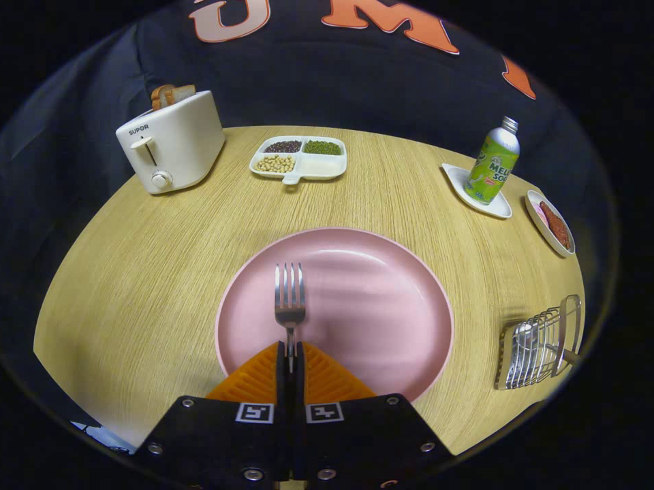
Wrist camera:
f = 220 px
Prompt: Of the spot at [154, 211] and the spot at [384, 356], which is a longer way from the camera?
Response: The spot at [154, 211]

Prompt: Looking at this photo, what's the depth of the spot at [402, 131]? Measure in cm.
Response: 50.9cm

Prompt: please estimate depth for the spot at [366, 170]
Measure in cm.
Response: 34.9cm

